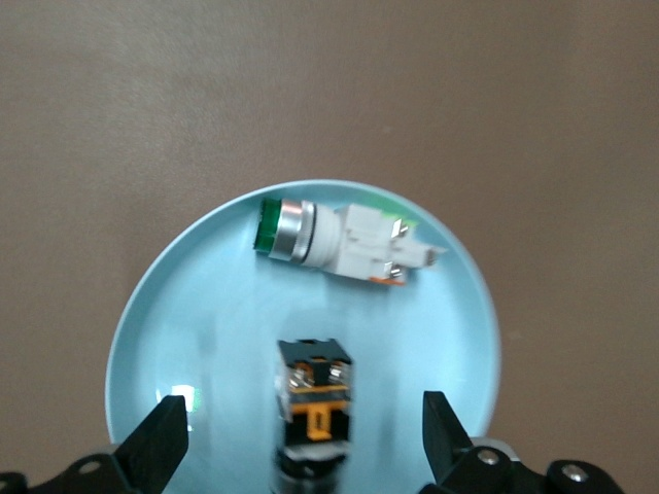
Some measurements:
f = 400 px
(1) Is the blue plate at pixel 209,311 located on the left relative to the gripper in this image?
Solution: Yes
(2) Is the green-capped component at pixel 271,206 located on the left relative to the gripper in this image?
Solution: Yes
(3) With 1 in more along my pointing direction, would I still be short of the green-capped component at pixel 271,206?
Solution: No
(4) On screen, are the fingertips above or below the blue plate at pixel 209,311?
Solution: Below
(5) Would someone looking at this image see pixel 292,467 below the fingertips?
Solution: Yes
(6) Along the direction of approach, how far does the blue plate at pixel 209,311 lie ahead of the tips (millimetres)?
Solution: 24 mm
